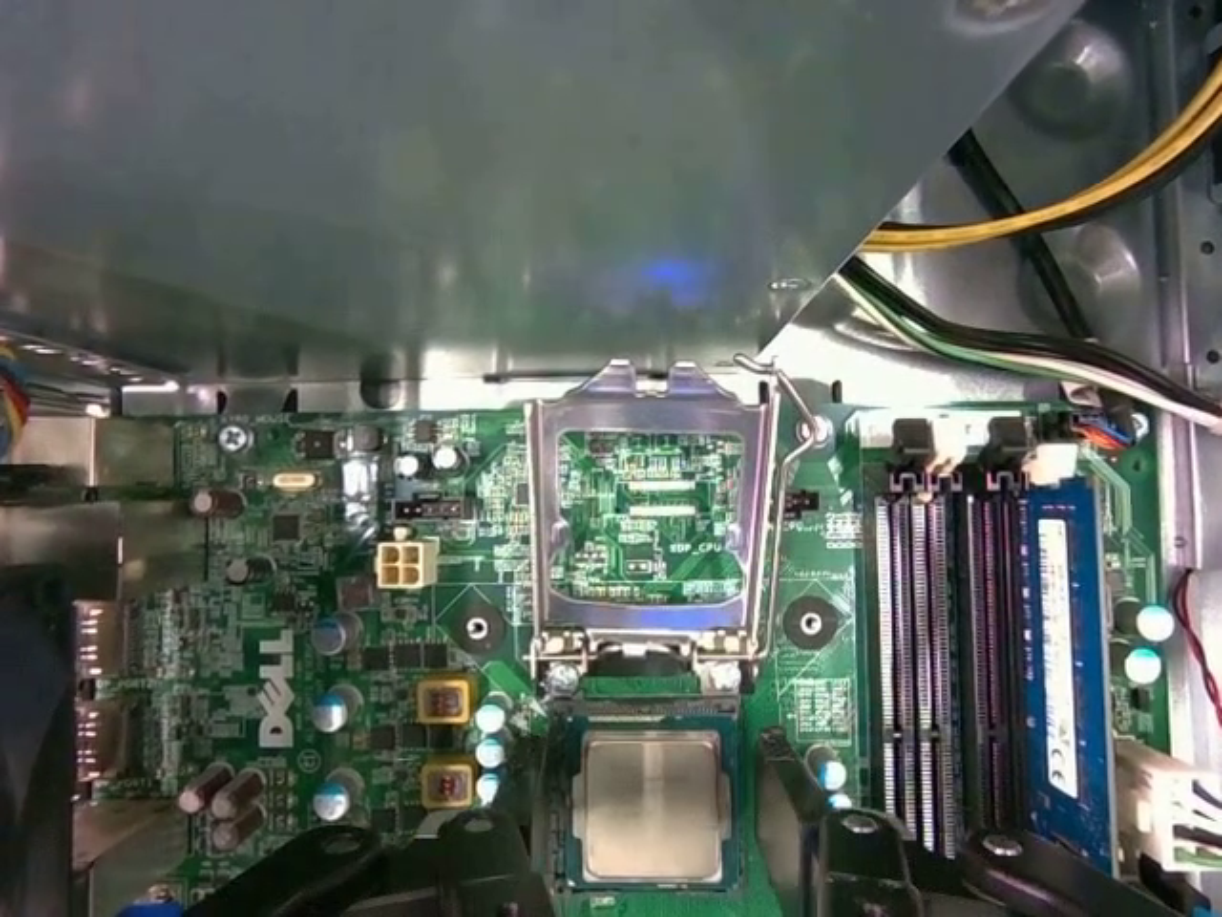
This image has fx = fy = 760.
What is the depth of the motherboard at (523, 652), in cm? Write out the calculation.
True span ≈ 23.4 cm
Opposite edges: (90, 652), (1156, 652)
Span in the image = 1156 - 90 = 1066 px
Depth = focal length × true span / span in the image = 760 × 23.4 / 1066 = 16.7 cm
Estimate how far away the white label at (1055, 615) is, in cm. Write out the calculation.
True span ≈ 5.3 cm
Opposite edges: (1052, 520), (1063, 791)
Span in the image = √((1063 - 1052)² + (791 - 520)²) = 271 px
Depth = focal length × true span / span in the image = 760 × 5.3 / 271 = 14.9 cm
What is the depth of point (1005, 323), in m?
0.18
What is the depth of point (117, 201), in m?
0.07
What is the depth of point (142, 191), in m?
0.07
